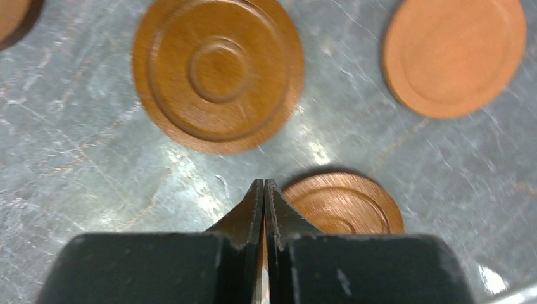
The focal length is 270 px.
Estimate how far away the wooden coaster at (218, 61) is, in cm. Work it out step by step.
Physical size ≈ 10.8 cm
Edge pixels: (133, 76), (303, 76)
Size in pixels = 303 − 133 = 170 px
Depth = focal length × physical size / size in pixels = 270 × 10.8 / 170 = 17.2 cm
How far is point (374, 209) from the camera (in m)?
0.200
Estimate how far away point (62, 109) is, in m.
0.187
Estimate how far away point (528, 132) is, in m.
0.197
